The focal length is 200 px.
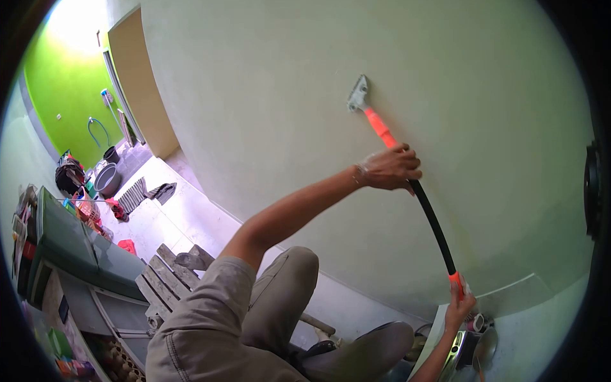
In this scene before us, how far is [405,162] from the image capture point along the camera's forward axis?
0.376 meters

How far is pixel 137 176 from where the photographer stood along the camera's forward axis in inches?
83.23

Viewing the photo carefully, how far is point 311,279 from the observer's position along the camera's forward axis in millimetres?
458

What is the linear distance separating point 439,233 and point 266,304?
1.430ft

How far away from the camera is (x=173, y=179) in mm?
2145

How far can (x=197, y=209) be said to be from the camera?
6.290 ft

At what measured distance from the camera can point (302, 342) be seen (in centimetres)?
137.3

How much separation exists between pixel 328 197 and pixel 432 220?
0.256 m

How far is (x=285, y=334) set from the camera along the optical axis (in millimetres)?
416

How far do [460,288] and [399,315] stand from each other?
1.608 metres

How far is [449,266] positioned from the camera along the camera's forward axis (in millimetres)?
364

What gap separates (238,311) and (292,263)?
0.238m

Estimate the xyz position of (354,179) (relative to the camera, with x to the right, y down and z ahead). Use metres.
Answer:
(0.100, -0.024, 0.396)

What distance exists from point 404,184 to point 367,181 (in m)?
0.091

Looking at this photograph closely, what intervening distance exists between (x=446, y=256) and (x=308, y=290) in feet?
1.170

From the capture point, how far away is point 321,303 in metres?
1.502

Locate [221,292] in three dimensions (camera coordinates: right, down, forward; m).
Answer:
(-0.107, 0.131, 0.211)

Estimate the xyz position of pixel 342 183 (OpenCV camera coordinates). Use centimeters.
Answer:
(7.3, -1.5, 39.1)
